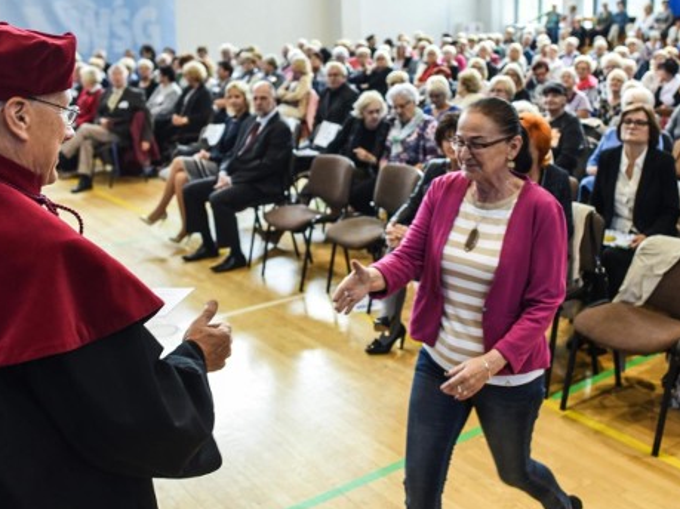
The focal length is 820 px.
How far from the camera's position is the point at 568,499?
9.36 feet

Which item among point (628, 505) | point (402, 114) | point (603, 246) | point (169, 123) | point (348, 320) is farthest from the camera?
point (169, 123)

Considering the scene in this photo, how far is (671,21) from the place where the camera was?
1973 centimetres

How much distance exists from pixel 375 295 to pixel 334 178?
3962 millimetres

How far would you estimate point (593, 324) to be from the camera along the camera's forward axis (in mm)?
4070

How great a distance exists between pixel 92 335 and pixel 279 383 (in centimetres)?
348

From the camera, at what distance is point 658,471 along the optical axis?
3680 mm

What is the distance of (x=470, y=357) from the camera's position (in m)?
2.48

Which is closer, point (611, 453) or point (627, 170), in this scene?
point (611, 453)

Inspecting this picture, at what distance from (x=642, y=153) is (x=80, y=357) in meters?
4.31

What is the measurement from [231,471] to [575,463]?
5.19 ft

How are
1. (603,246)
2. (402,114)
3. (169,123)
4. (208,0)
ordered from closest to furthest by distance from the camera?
(603,246) → (402,114) → (169,123) → (208,0)

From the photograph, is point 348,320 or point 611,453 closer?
point 611,453

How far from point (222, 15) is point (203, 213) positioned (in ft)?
43.4

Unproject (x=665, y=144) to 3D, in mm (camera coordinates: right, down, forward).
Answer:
(2429, -823, 6078)

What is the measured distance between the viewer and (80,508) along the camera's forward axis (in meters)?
1.42

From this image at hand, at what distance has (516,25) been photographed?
949 inches

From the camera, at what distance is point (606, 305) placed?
4.26 meters

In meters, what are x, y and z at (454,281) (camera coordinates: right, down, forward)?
(0.35, 0.08, 2.52)

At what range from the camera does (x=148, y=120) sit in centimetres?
1051

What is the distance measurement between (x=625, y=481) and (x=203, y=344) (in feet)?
8.52

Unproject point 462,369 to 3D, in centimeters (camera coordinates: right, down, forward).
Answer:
(34, 31, 225)

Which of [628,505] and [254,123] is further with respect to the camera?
[254,123]
